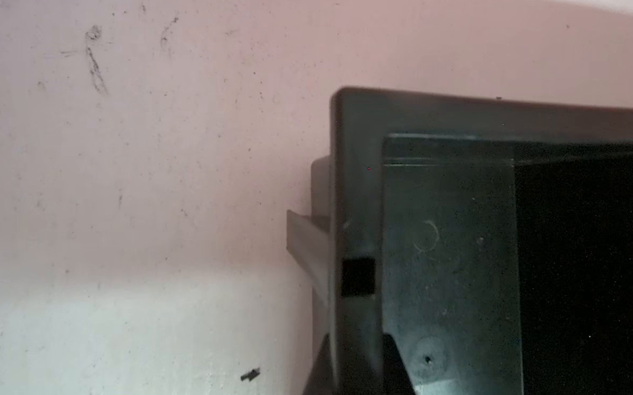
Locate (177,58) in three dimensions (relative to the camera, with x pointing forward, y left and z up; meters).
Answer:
(0.138, 0.052, 0.050)

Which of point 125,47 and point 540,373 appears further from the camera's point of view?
point 540,373

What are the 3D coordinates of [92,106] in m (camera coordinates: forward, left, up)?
(0.134, 0.079, 0.031)

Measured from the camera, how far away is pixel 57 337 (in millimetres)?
136

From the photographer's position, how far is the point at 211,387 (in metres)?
0.146

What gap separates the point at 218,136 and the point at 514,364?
16.7cm

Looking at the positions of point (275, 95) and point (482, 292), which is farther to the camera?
point (482, 292)

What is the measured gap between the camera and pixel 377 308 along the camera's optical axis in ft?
0.246

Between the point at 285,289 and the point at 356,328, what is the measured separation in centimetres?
7.9

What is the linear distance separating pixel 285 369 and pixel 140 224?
76mm

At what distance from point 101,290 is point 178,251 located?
0.027 m

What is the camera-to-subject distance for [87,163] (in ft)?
0.441

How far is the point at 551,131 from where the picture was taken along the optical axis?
0.080 metres

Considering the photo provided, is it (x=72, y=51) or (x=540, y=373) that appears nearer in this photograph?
(x=72, y=51)

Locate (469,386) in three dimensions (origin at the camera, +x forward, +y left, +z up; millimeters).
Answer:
(165, -70, -79)

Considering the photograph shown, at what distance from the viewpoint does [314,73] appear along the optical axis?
0.147 m

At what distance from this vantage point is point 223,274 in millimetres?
145

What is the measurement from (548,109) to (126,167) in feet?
0.448

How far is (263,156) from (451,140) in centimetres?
8.6

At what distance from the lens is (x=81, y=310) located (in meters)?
0.137

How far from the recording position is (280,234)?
14.8cm
